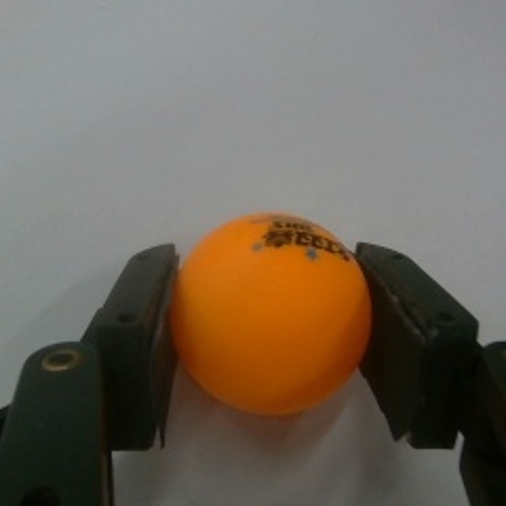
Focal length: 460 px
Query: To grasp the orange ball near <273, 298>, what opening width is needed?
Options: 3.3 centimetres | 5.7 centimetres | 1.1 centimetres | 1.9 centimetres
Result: 3.3 centimetres
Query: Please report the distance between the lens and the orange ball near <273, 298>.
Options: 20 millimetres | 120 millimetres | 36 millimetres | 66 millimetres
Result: 66 millimetres
